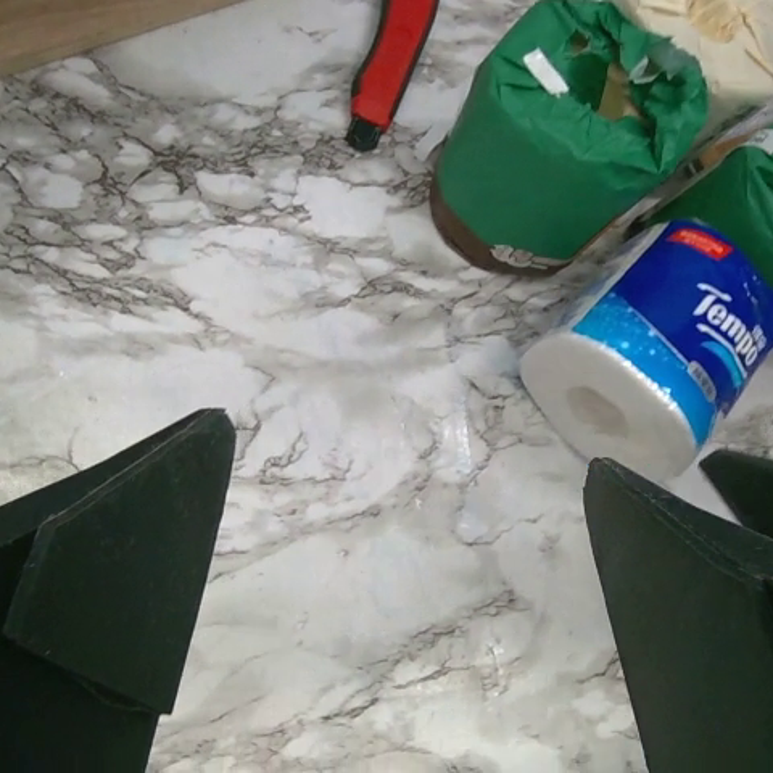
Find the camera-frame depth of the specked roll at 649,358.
The camera sees the specked roll at 649,358 at a depth of 31.2 centimeters.

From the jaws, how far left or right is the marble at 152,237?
Laterally, the marble at 152,237 lies away from the gripper tips by 14.6 centimeters left.

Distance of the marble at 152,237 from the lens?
In this image, the depth of the marble at 152,237 is roughly 35.4 centimeters.

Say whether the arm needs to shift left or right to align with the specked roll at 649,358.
To line up with the specked roll at 649,358, the gripper must shift right.

